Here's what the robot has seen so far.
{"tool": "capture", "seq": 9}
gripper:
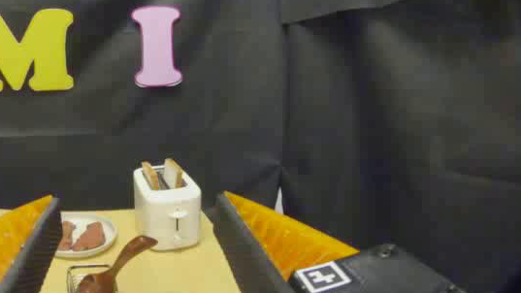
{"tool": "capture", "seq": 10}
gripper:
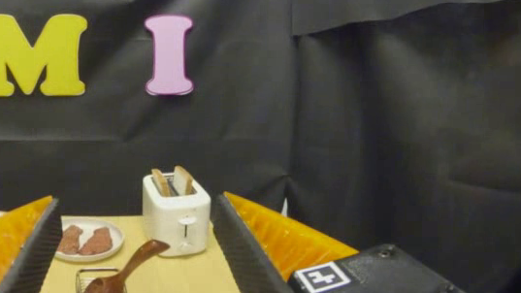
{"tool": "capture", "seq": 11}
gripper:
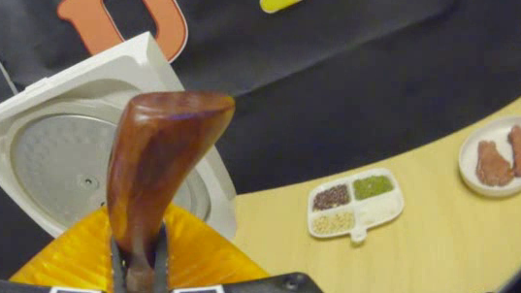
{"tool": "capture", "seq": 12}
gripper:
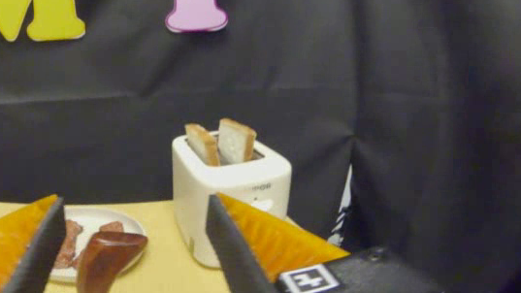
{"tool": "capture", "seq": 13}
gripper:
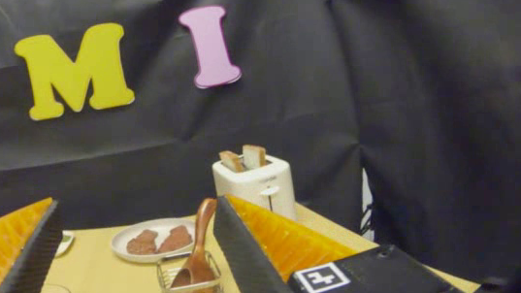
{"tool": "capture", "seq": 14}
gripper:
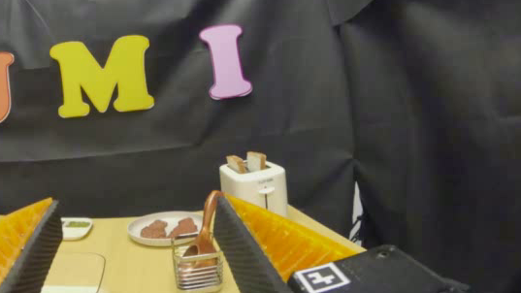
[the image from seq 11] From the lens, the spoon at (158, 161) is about 8.4 cm away.
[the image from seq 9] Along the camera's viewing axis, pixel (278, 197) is 128.7 cm out.
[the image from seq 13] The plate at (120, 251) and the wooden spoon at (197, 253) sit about 28.0 cm from each other.
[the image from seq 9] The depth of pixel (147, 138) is 101.0 cm.
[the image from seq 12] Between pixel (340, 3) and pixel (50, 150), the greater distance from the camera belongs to pixel (340, 3).
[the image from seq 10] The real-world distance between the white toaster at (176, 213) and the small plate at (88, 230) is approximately 27.5 cm.
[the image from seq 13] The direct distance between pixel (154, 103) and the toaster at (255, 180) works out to 53.6 cm.
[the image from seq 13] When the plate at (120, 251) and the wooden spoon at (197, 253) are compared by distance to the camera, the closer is the wooden spoon.
